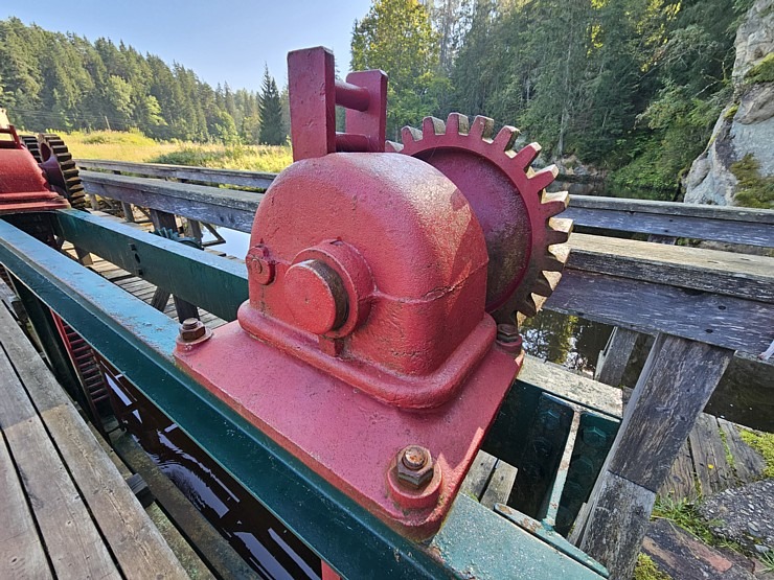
**Question:** Of the two, the green steel beam at pixel (x=160, y=261) and the wooden plank at pixel (x=184, y=171), which one is farther back?
**Answer:** the wooden plank

